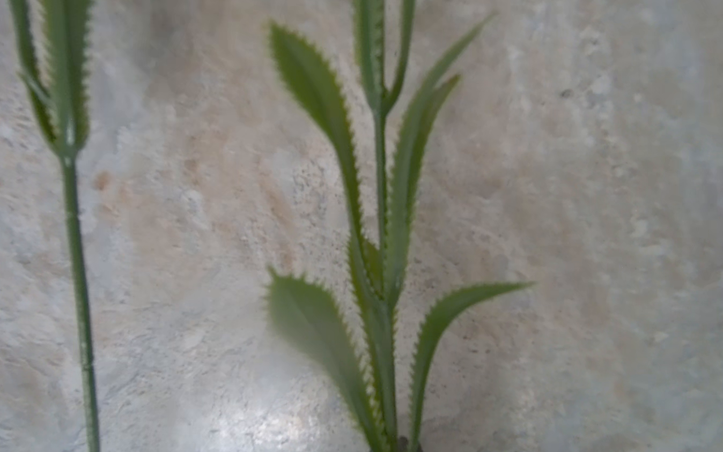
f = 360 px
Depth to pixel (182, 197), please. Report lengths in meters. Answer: 0.105
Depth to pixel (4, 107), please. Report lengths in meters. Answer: 0.113
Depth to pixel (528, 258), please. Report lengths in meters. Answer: 0.091
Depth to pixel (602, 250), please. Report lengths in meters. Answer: 0.087
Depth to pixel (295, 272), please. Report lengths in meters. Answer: 0.100
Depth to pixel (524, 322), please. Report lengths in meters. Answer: 0.092
